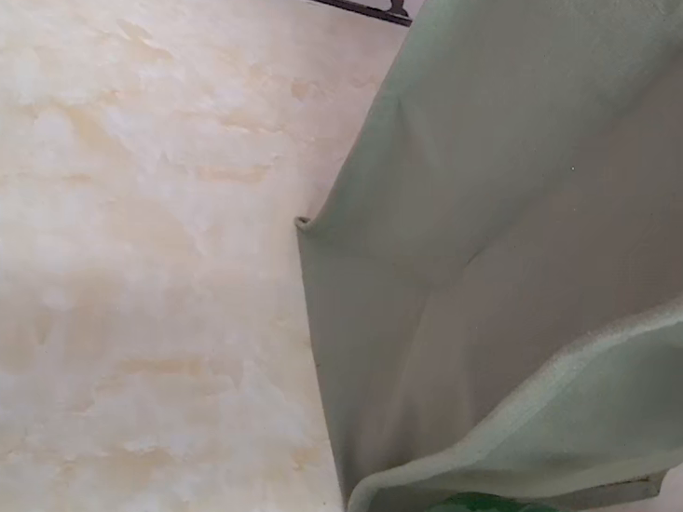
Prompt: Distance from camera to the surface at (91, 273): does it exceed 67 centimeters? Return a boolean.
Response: false

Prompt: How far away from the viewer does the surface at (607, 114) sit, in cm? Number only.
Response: 22.7

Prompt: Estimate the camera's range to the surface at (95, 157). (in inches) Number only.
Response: 16.4

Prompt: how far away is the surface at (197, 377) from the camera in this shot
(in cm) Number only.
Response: 36.5

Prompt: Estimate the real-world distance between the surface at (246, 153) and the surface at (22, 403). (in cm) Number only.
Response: 22.4

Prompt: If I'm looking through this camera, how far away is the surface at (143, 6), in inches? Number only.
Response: 19.9

